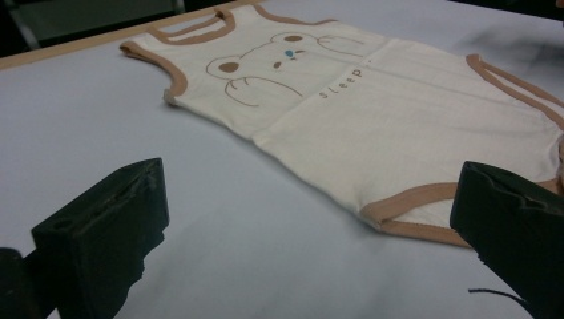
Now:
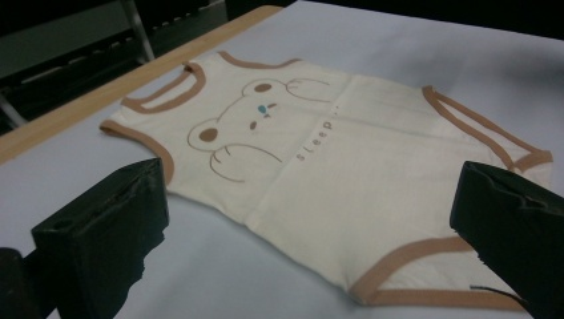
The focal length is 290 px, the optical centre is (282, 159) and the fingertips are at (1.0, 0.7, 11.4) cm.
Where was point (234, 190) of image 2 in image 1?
[246, 111]
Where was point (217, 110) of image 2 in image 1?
[242, 50]
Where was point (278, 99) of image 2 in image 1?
[308, 48]
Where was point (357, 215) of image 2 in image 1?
[379, 150]
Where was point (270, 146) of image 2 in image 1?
[292, 83]
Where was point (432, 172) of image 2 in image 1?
[472, 125]
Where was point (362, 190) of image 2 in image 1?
[388, 130]
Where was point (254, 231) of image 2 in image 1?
[260, 147]
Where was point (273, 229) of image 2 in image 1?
[282, 147]
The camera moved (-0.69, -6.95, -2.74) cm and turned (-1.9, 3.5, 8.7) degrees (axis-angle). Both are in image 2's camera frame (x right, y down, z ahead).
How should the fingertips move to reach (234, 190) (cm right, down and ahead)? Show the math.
Same point in image 1: (246, 111)
Lens distortion: small
With the camera's turn undone = (246, 111) rotated by (1.9, -3.5, -8.7) degrees = (220, 108)
Disparity in y = 108 - 190 = -82 px
Pixels from centre = 108 - 159 = -51 px
Depth = (focal length * move down - pixels from centre * move ahead) / disparity = (290 * (-6.95) - (-51) * (-2.74)) / (-82) = (-2015.5 - 139.74) / (-82) = -2155.24 / (-82) = 26.3 cm
Right of the camera = (x - centre x) * depth / focal length = (234 - 282) * 26.3 / 290 = -4.4 cm
Down from the camera = (y - centre y) * depth / focal length = (190 - 159) * 26.3 / 290 = 2.8 cm
Offset = (right, down, depth) - fingertips = (-4.4, 2.8, 26.3) - (1.0, 0.7, 11.4) = (-5.4, 2.1, 14.9) cm
Would the fingertips close on that exact spot? no
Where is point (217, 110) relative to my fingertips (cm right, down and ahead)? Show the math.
Same point in image 1: (242, 50)
Lens distortion: small
With the camera's turn undone = (242, 50) rotated by (1.9, -3.5, -8.7) degrees = (206, 46)
Disparity in y = 46 - 110 = -64 px
Pixels from centre = 46 - 159 = -113 px
Depth = (focal length * move down - pixels from centre * move ahead) / disparity = (290 * (-6.95) - (-113) * (-2.74)) / (-64) = (-2015.5 - 309.62) / (-64) = -2325.12 / (-64) = 36.3 cm
Right of the camera = (x - centre x) * depth / focal length = (217 - 282) * 36.3 / 290 = -8.1 cm
Down from the camera = (y - centre y) * depth / focal length = (110 - 159) * 36.3 / 290 = -6.1 cm
Offset = (right, down, depth) - fingertips = (-8.1, -6.1, 36.3) - (1.0, 0.7, 11.4) = (-9.1, -6.8, 24.9) cm
Would the fingertips close on that exact spot? no
